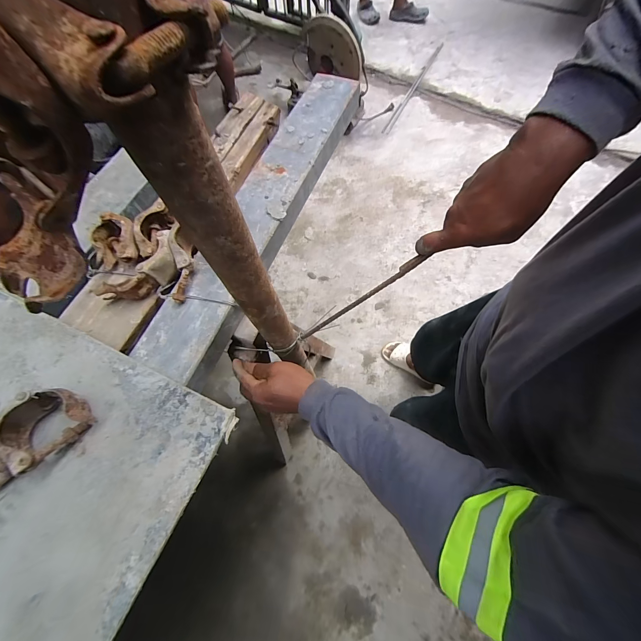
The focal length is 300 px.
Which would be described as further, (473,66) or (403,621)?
(473,66)

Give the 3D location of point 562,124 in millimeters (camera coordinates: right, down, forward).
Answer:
(193, -156, 237)

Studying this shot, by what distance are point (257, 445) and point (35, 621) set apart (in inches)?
35.09

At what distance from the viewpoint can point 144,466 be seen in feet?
1.16

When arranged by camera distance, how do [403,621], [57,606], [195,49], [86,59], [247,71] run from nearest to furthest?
1. [86,59]
2. [195,49]
3. [57,606]
4. [403,621]
5. [247,71]

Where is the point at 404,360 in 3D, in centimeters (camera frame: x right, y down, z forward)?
(35.7, 17.0, 125.5)

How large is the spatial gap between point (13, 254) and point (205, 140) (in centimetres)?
13.8

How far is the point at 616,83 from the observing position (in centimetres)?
21.8

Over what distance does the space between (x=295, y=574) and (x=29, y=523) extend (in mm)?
1012

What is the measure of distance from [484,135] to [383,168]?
67.1 centimetres

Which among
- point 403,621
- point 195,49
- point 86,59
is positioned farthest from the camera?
point 403,621

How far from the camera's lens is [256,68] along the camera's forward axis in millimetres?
2074

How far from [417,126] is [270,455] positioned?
2012mm

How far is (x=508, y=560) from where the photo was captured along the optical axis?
0.22m

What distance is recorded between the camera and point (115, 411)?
1.242 ft

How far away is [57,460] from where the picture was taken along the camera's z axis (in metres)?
0.36

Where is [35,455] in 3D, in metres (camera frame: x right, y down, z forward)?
(-0.317, 0.150, 0.330)

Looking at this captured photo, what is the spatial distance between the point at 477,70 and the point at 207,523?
309.4 cm

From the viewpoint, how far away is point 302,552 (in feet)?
3.54

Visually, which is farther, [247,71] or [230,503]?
[247,71]

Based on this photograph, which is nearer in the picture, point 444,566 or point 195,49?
point 195,49

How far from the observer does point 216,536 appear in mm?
1091

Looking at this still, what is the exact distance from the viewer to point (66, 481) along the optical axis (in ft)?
1.15
